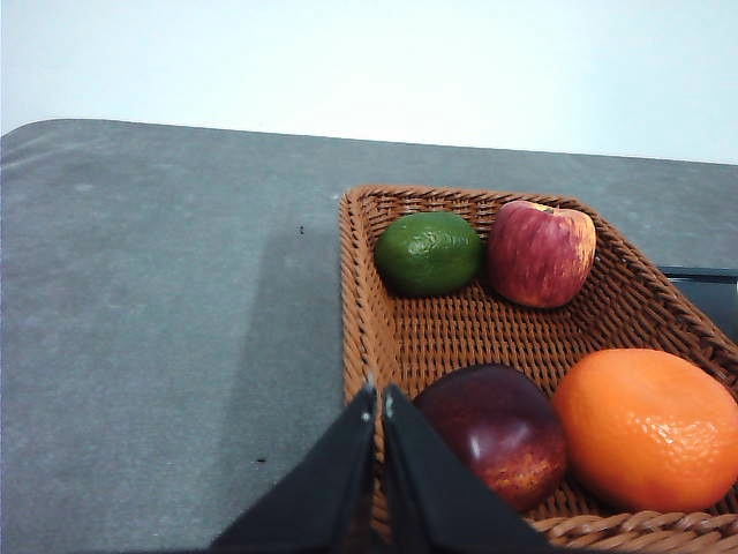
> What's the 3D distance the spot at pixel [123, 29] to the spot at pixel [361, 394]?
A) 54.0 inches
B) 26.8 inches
B
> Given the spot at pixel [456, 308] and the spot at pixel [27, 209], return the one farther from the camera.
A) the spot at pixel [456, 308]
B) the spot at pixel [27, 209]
B
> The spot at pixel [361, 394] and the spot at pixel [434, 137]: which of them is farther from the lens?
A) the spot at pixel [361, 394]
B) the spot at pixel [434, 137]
B
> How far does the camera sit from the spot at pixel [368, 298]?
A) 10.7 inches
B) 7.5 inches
A
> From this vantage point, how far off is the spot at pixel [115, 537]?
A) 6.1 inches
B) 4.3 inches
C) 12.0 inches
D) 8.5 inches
D
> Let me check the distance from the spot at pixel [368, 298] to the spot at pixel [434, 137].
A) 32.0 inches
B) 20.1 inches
B
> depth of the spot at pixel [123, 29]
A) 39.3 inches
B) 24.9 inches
B
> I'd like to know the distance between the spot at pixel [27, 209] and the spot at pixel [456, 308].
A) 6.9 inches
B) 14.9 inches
B
